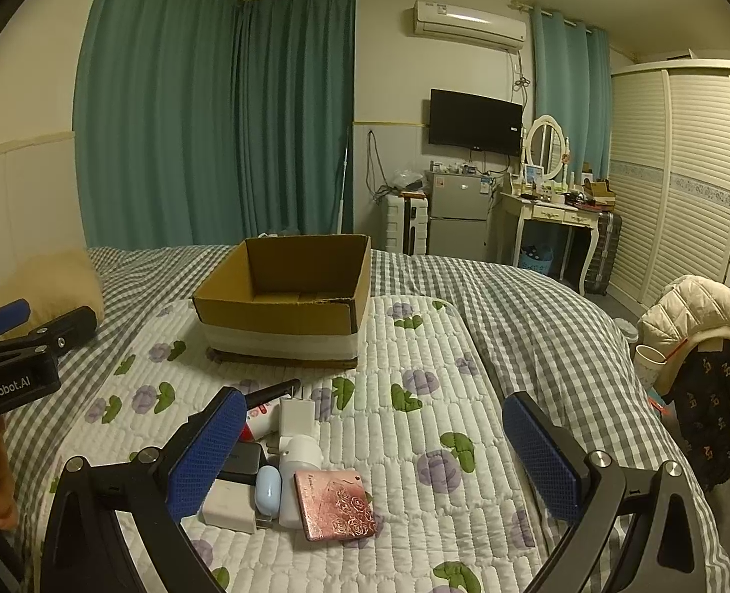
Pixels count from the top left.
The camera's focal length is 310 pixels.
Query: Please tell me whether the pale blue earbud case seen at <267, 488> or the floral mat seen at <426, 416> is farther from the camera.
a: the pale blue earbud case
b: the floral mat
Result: b
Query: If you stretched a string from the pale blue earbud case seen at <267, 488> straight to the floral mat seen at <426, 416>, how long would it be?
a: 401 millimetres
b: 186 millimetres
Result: b
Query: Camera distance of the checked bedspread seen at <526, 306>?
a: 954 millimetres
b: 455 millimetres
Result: b
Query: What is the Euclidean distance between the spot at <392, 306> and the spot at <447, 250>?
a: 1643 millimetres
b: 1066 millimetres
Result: a
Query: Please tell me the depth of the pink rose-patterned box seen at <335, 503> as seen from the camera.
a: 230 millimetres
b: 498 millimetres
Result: a
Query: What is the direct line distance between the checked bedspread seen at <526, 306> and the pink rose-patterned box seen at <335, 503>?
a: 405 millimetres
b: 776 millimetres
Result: a
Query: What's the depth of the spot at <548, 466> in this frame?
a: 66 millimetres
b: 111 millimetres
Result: a
